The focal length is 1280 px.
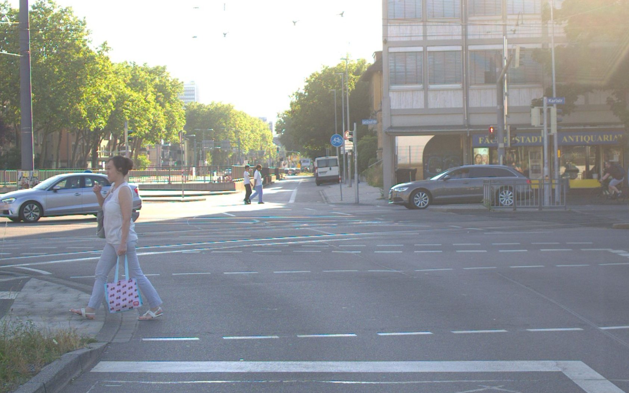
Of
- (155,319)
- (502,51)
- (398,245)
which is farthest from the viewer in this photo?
(502,51)

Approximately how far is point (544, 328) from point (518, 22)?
47.1m

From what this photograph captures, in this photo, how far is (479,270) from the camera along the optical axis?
1838 cm

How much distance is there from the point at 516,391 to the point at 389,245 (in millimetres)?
14788

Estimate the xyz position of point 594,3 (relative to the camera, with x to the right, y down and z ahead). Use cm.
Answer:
(1105, -759, 5054)

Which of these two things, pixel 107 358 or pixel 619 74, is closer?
pixel 107 358

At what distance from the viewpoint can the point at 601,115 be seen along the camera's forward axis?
188ft

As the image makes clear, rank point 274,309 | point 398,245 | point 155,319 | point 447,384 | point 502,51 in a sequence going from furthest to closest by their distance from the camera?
point 502,51, point 398,245, point 274,309, point 155,319, point 447,384

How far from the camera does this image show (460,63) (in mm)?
57858

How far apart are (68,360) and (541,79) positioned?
50408 mm

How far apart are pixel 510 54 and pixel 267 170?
11518 millimetres

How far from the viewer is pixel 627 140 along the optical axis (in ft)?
183

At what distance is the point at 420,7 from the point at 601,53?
8523mm

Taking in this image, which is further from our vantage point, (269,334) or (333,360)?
(269,334)

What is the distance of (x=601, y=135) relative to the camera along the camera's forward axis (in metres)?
55.9

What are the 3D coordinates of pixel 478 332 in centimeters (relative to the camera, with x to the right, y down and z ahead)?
(149, 123, 1165)

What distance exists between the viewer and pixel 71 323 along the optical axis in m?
12.1

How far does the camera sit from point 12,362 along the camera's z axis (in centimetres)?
841

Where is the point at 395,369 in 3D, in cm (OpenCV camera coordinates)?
(60, 127, 948)

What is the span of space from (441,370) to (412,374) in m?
0.24

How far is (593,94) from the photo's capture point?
57.4 metres

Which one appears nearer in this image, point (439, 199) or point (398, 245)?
point (398, 245)

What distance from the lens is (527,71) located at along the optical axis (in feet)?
189
